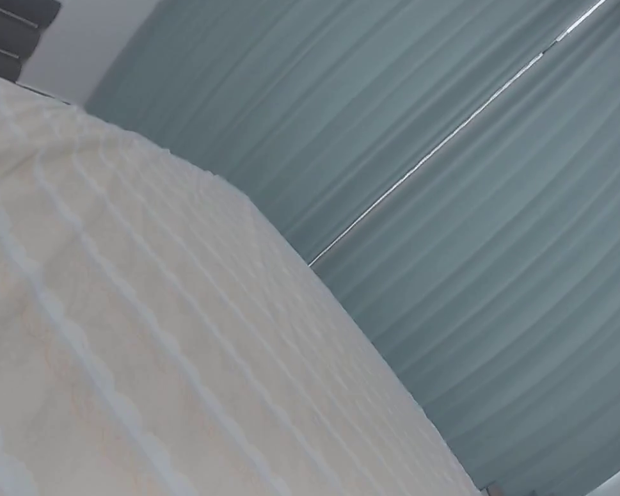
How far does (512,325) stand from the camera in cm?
127.5

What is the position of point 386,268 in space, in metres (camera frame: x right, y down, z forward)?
(0.309, 0.076, 1.381)

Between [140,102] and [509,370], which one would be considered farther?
[140,102]

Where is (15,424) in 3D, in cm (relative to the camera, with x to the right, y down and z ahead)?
(-12.4, 6.9, 9.0)

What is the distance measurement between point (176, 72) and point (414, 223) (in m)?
1.367

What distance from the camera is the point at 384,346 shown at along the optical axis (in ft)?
4.450

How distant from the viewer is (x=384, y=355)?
1352 mm

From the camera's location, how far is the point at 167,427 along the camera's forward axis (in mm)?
163

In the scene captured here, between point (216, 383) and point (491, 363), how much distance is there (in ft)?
4.503

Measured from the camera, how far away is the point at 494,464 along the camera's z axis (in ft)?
4.058

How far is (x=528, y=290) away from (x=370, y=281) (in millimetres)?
653

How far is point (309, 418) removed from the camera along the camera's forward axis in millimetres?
323

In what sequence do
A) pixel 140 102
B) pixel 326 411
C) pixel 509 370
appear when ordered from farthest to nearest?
pixel 140 102 > pixel 509 370 > pixel 326 411

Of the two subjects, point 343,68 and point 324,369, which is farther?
point 343,68

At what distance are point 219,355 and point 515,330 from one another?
1378 mm

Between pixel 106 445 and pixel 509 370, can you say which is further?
pixel 509 370

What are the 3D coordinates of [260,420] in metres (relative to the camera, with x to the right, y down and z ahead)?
(-0.037, 0.141, 0.248)

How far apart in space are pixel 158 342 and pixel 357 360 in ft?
1.851

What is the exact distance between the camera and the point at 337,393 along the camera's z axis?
0.449 m

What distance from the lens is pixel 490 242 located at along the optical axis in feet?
4.322

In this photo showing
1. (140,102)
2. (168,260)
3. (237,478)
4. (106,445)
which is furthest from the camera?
(140,102)

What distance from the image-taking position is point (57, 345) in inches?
5.57

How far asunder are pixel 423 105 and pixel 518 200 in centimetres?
52.2
